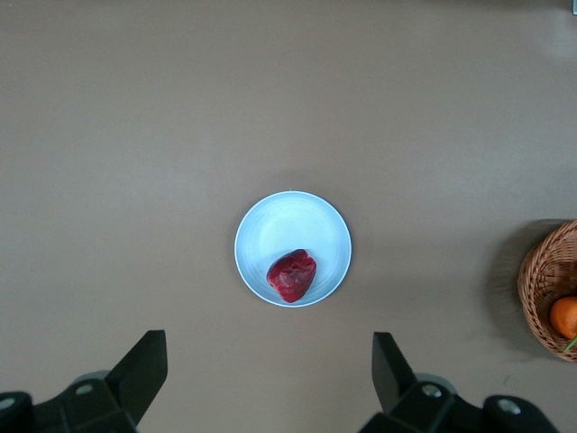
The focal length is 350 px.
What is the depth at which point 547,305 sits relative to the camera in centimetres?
59.3

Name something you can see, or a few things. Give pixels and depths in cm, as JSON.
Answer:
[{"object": "blue plate", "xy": [311, 221], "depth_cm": 61.4}]

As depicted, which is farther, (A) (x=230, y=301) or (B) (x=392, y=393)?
(A) (x=230, y=301)

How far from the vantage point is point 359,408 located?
0.63m

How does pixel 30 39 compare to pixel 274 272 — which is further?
pixel 30 39

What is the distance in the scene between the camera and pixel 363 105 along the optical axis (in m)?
0.61

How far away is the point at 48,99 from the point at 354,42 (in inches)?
21.87

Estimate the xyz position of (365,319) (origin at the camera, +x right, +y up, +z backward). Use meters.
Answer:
(0.132, -0.177, -0.623)

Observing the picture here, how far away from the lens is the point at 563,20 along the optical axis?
60.4 cm

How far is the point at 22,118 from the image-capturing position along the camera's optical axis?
0.62 metres

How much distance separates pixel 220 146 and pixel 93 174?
236 millimetres

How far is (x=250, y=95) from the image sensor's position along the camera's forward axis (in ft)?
2.02

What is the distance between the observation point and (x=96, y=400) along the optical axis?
3.90 inches

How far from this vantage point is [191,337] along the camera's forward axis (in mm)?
631

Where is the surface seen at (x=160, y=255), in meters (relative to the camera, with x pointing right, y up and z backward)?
(-0.234, -0.063, -0.626)

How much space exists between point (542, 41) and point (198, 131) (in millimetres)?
621

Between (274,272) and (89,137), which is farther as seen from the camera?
(89,137)

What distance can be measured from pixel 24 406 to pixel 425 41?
2.297ft
